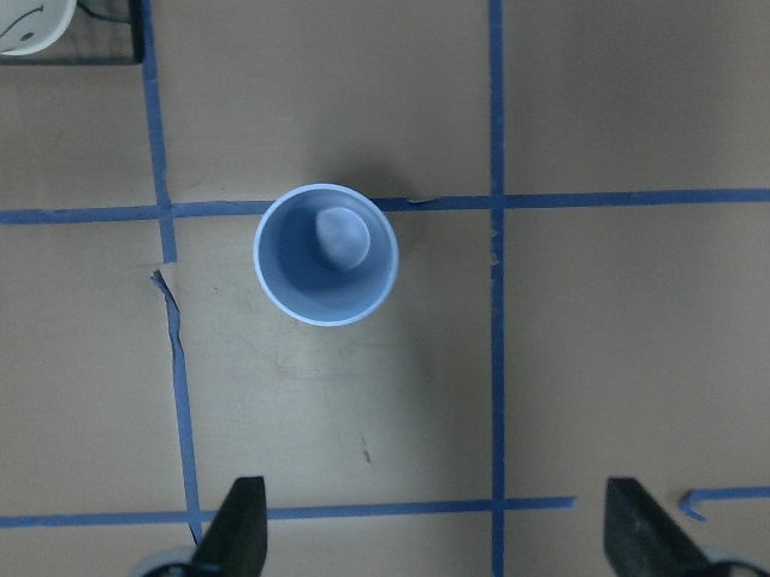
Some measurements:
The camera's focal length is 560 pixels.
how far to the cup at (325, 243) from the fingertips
269 millimeters
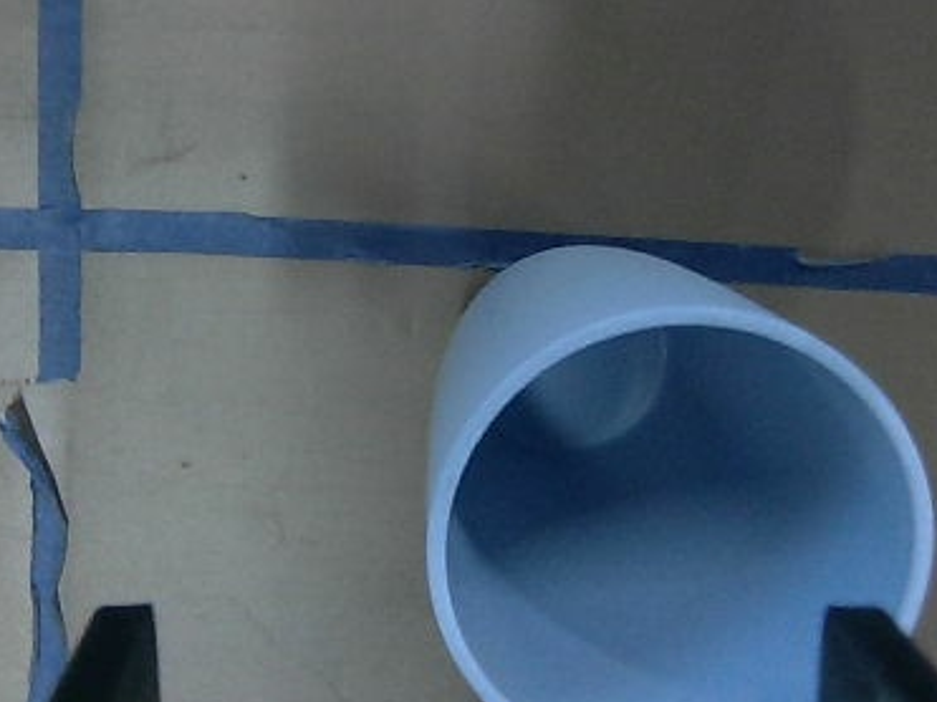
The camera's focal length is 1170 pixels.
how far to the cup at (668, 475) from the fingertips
117 millimeters
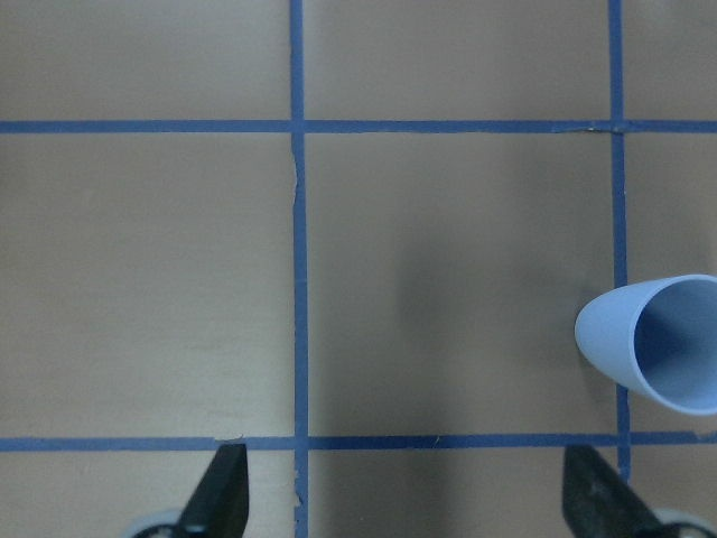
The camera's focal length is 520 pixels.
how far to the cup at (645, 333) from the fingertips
301 millimeters
